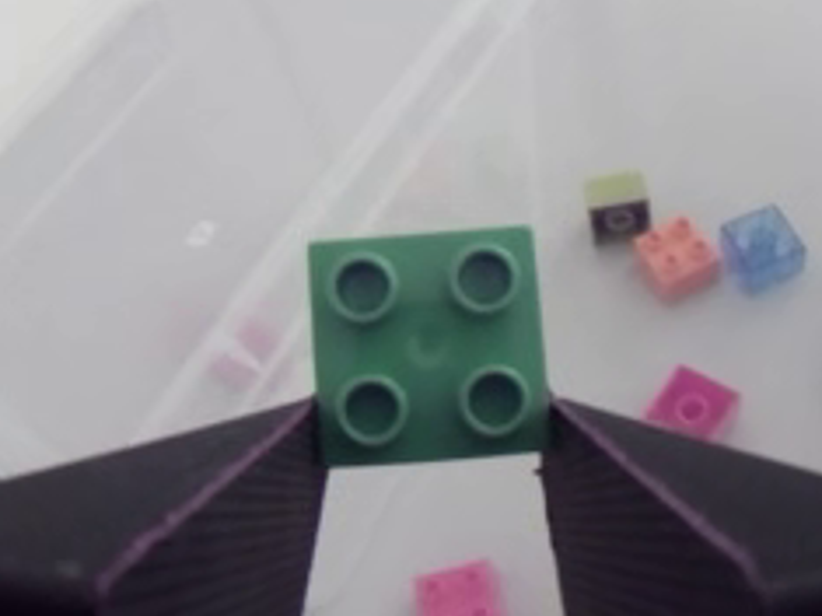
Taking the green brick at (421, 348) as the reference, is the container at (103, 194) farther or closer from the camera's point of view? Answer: farther
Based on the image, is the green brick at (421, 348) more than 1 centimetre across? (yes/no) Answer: yes
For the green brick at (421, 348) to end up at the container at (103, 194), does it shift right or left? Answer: left
